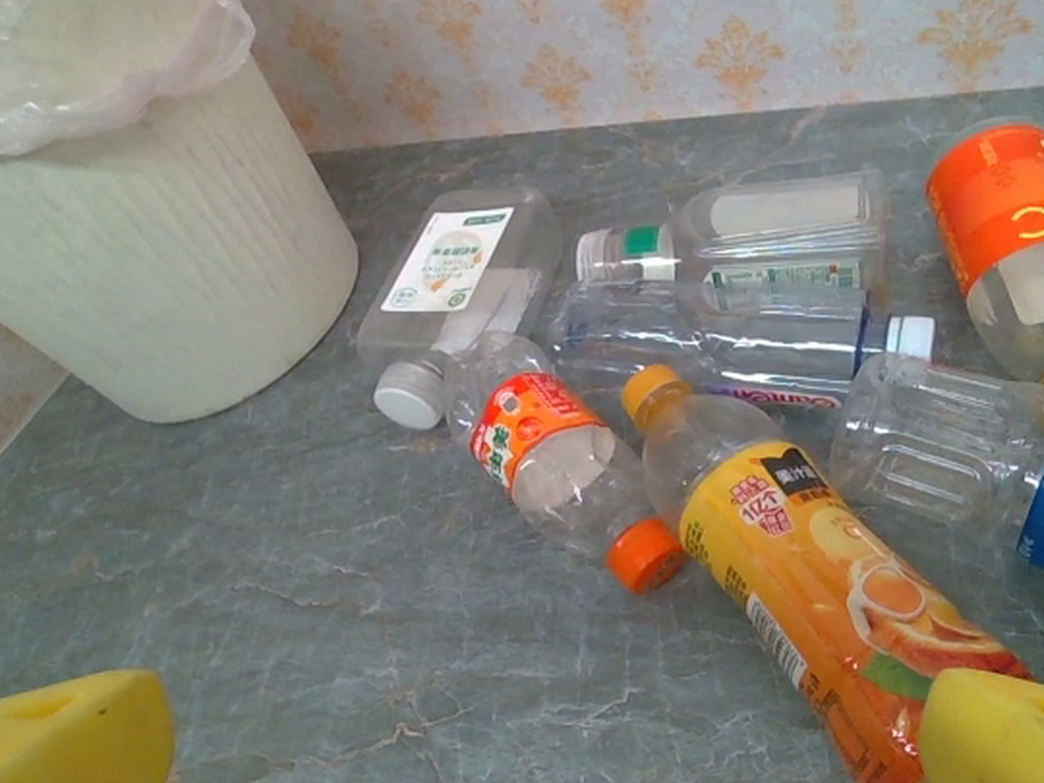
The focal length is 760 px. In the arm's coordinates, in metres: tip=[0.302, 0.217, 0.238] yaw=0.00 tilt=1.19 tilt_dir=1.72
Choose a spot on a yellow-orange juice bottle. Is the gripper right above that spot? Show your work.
Yellow-orange juice bottle: pixel (826, 582)
Spot straight below the gripper: below the image
Gap right in the image ≈ 0.044 m
Gap up in the image ≈ 0.090 m
Image right, in the arm's axes = (cos(yaw), sin(yaw)) = (cos(0.00), sin(0.00)) = (1.000, 0.000)
Image up, in the arm's axes = (-sin(yaw), cos(yaw)) = (0.000, 1.000)
Move = gap right × image right + gap up × image up = 0.044 × (1.000, 0.000) + 0.090 × (0.000, 1.000) = (0.044, 0.090) m
Goal = tip + move = (0.302, 0.217) + (0.044, 0.090) = (0.346, 0.307) m
Distance to move = √(0.044² + 0.090²) = 0.100 m
Lined up (within 0.02 m)? 0.100 ≥ 0.02, so no
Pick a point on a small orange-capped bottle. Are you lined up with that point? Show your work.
Small orange-capped bottle: pixel (557, 457)
Spot straight below the gripper: below the image
Gap right in the image ≈ -0.053 m
Gap up in the image ≈ 0.173 m
Image right, in the arm's axes = (cos(yaw), sin(yaw)) = (cos(0.00), sin(0.00)) = (1.000, 0.000)
Image up, in the arm's axes = (-sin(yaw), cos(yaw)) = (0.000, 1.000)
Move = gap right × image right + gap up × image up = -0.053 × (1.000, 0.000) + 0.173 × (0.000, 1.000) = (-0.053, 0.173) m
Goal = tip + move = (0.302, 0.217) + (-0.053, 0.173) = (0.249, 0.390) m
Distance to move = √((-0.053)² + 0.173²) = 0.181 m
Lined up (within 0.02 m)? 0.181 ≥ 0.02, so no
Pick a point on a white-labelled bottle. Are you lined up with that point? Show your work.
White-labelled bottle: pixel (449, 271)
Spot straight below the gripper: below the image
Gap right in the image ≈ -0.118 m
Gap up in the image ≈ 0.328 m
Image right, in the arm's axes = (cos(yaw), sin(yaw)) = (cos(0.00), sin(0.00)) = (1.000, 0.000)
Image up, in the arm's axes = (-sin(yaw), cos(yaw)) = (0.000, 1.000)
Move = gap right × image right + gap up × image up = -0.118 × (1.000, 0.000) + 0.328 × (0.000, 1.000) = (-0.118, 0.328) m
Goal = tip + move = (0.302, 0.217) + (-0.118, 0.328) = (0.184, 0.545) m
Distance to move = √((-0.118)² + 0.328²) = 0.349 m
Lined up (within 0.02 m)? 0.349 ≥ 0.02, so no
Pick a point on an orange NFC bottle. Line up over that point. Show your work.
Orange NFC bottle: pixel (1025, 234)
Spot straight below the gripper: below the image
Gap right in the image ≈ 0.160 m
Gap up in the image ≈ 0.233 m
Image right, in the arm's axes = (cos(yaw), sin(yaw)) = (cos(0.00), sin(0.00)) = (1.000, 0.000)
Image up, in the arm's axes = (-sin(yaw), cos(yaw)) = (0.000, 1.000)
Move = gap right × image right + gap up × image up = 0.160 × (1.000, 0.000) + 0.233 × (0.000, 1.000) = (0.160, 0.233) m
Goal = tip + move = (0.302, 0.217) + (0.160, 0.233) = (0.462, 0.450) m
Distance to move = √(0.160² + 0.233²) = 0.283 m
Lined up before the move (within 0.02 m)? 0.283 ≥ 0.02, so no
